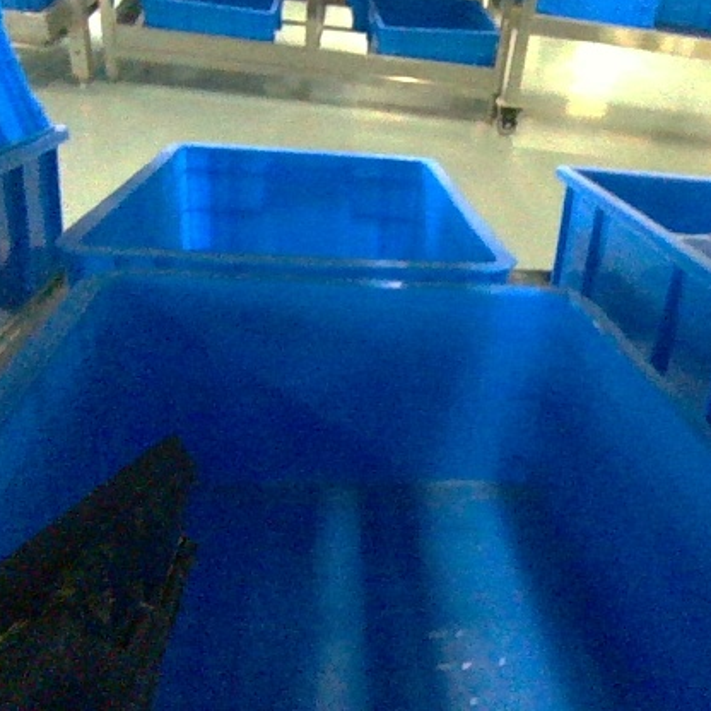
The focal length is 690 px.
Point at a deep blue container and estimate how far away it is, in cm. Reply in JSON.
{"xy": [235, 211], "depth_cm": 85.4}
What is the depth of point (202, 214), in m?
0.85
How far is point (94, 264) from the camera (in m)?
0.46
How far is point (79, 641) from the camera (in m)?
0.07
